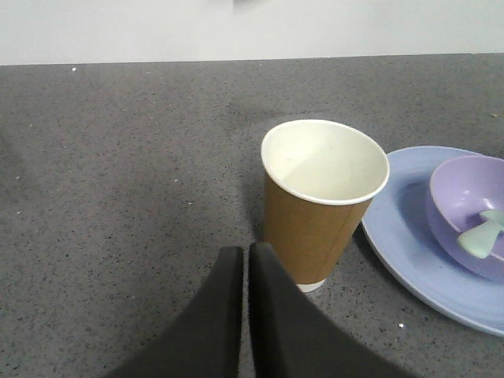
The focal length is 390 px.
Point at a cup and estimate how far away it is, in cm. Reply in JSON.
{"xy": [326, 169], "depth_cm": 31.6}
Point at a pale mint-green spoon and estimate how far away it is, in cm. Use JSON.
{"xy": [476, 240], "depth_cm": 29.9}
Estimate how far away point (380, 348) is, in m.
0.304
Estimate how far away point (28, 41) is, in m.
0.564
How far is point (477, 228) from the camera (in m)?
0.321
